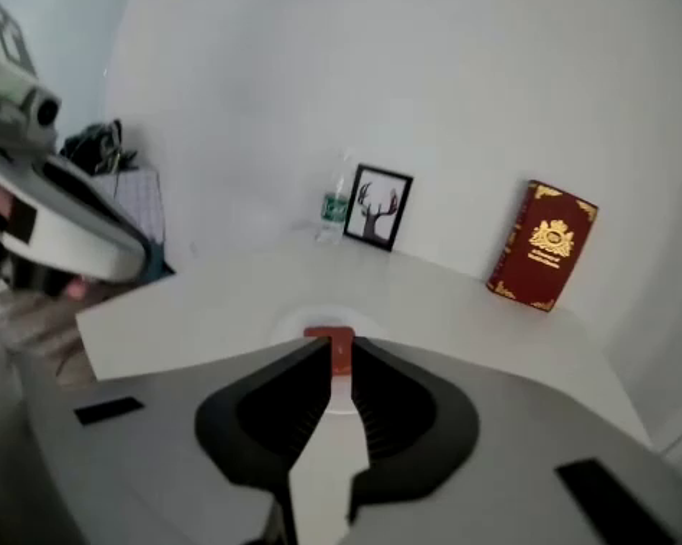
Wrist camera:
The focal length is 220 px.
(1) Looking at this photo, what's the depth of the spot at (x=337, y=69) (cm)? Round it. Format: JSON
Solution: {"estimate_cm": 43}
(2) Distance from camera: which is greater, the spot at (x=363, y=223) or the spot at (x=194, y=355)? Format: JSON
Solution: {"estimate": "spot at (x=363, y=223)"}
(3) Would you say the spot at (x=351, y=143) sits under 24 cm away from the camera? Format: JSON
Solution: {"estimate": false}
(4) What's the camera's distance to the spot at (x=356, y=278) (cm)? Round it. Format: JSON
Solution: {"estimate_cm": 42}
